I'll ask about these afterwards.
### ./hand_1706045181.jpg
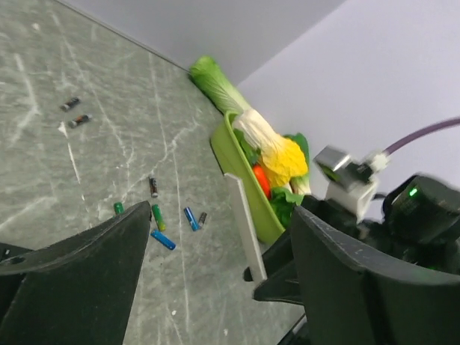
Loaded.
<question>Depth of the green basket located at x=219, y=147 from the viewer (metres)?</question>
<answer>About 0.703 m.</answer>
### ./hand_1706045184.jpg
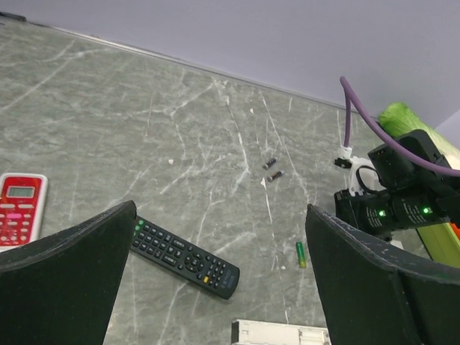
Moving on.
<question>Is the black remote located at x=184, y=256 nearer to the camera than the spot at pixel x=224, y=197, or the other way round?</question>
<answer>The black remote located at x=184, y=256.</answer>
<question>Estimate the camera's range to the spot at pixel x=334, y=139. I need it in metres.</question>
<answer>About 0.726 m.</answer>
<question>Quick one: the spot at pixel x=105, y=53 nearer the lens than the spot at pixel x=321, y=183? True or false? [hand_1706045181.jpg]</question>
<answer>True.</answer>
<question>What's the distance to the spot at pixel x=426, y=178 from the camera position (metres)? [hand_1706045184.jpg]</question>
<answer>About 0.344 m.</answer>
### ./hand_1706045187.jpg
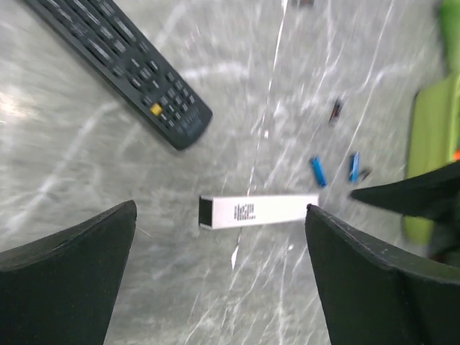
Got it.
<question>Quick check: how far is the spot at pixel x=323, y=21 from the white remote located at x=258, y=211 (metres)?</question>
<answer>About 0.279 m.</answer>
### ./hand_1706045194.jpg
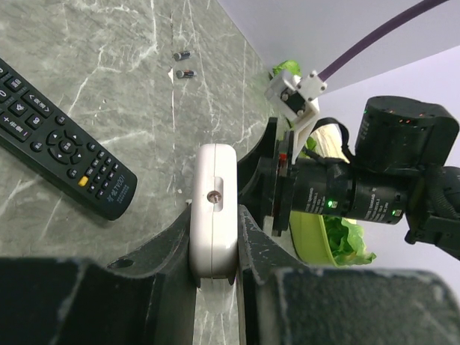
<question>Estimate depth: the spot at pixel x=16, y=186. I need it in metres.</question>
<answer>About 0.197 m.</answer>
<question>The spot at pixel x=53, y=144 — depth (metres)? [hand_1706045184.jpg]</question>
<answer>About 0.447 m.</answer>
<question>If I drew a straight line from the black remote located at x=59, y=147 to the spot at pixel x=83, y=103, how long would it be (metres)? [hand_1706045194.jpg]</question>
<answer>About 0.070 m.</answer>
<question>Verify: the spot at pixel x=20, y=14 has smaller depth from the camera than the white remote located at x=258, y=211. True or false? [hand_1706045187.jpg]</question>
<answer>True.</answer>
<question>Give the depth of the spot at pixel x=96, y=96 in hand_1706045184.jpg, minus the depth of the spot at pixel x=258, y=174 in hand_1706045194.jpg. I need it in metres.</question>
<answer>0.287 m.</answer>
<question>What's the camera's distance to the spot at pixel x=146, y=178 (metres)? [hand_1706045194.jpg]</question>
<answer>About 0.307 m.</answer>
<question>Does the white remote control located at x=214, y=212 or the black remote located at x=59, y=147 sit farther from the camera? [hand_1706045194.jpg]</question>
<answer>The black remote.</answer>
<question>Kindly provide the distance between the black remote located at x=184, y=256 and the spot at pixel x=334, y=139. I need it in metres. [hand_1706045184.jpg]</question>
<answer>About 0.499 m.</answer>
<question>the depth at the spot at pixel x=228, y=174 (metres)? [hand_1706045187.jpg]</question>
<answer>About 0.302 m.</answer>
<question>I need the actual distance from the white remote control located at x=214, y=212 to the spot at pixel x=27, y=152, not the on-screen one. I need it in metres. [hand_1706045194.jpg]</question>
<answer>About 0.156 m.</answer>
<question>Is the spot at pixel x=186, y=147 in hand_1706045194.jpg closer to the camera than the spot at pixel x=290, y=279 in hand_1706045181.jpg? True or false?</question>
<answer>False.</answer>
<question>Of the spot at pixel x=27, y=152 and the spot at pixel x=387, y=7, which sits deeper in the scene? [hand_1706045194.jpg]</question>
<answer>The spot at pixel x=387, y=7.</answer>
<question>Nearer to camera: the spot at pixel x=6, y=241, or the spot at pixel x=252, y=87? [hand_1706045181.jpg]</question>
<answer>The spot at pixel x=6, y=241.</answer>
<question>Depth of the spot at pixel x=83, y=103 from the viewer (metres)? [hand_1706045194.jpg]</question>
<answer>About 0.262 m.</answer>
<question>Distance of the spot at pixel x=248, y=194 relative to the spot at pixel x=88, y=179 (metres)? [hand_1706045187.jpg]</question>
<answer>About 0.161 m.</answer>
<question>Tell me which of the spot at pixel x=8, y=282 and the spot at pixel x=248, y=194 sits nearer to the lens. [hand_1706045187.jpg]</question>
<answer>The spot at pixel x=8, y=282.</answer>
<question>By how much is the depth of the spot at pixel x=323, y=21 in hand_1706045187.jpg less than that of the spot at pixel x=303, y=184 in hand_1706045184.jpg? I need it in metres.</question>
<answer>0.200 m.</answer>
